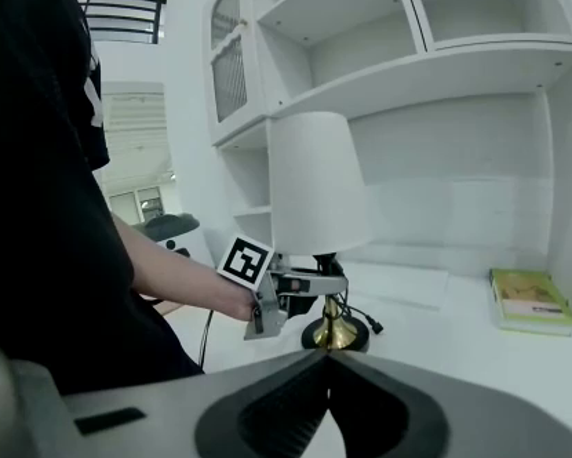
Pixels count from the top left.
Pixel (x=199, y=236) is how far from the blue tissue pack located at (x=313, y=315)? I can't find the blue tissue pack in this picture.
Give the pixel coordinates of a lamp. (x=314, y=195)
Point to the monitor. I'd need a view that shows the monitor, and this one doesn't.
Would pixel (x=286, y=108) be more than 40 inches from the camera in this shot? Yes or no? No.
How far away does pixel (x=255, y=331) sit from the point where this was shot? 12.1 inches.
